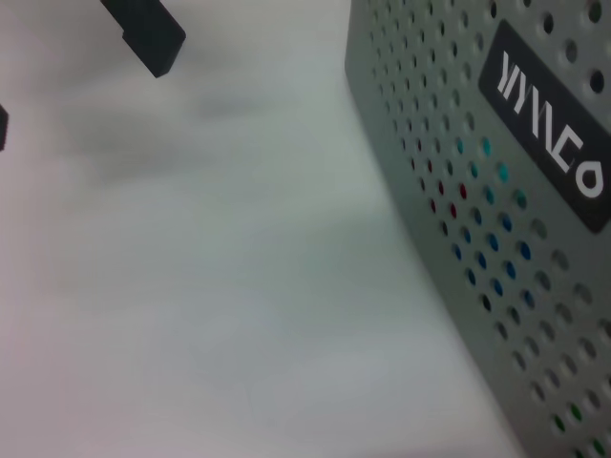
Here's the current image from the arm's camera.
### depth check: point (190, 254) beyond point (497, 301)?
Yes

### depth check: point (563, 443) beyond point (423, 321)?
No

### depth check: point (258, 294) beyond point (340, 41)?
No

### Let me know the depth of point (331, 438).
19.8 cm

### I need the actual distance from point (563, 443) to point (331, 438), not the on-screen one.
7.3 cm

### What's the spatial distance between point (497, 301) and point (340, 41)?
18.8 cm

### How far apart are point (258, 294) and point (423, 321) in real space, point to point?
6.5 cm

